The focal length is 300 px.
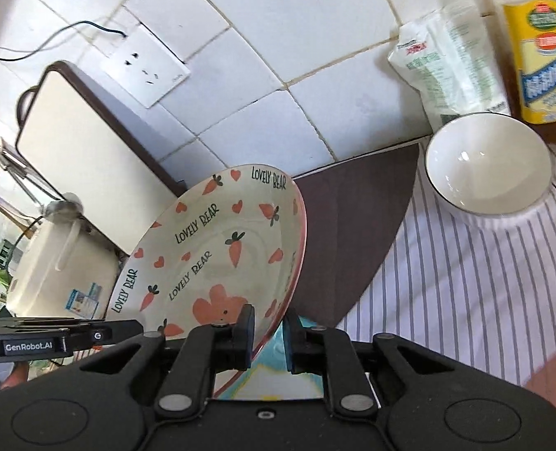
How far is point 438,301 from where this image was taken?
0.22 m

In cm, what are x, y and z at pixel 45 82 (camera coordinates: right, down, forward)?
(-32.4, -21.1, 30.3)

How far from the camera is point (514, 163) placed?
0.21 metres

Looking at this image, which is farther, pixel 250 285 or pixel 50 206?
pixel 50 206

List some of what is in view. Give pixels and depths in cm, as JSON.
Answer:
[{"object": "colourful plate", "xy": [224, 279], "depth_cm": 20.1}, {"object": "cutting board", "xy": [85, 145], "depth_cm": 38.7}, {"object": "bag", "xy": [452, 58], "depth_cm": 23.5}, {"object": "striped cloth", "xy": [476, 289], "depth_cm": 20.7}, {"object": "white bowl", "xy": [489, 165], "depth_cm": 23.5}]

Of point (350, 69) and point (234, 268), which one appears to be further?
point (350, 69)

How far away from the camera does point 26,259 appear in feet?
1.54

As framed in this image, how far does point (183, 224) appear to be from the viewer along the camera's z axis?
0.25 metres

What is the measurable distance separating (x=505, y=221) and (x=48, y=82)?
0.56 meters

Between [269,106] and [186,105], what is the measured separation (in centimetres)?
10.9

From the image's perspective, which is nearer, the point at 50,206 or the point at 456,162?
the point at 456,162

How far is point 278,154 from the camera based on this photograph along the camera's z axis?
42.2 cm

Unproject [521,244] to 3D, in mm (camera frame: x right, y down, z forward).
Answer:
(208, 11, 198)

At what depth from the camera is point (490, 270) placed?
0.21m

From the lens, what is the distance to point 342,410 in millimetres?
52

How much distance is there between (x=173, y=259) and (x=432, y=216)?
24.0 cm

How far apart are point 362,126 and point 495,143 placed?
172 millimetres

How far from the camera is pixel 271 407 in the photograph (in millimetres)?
55
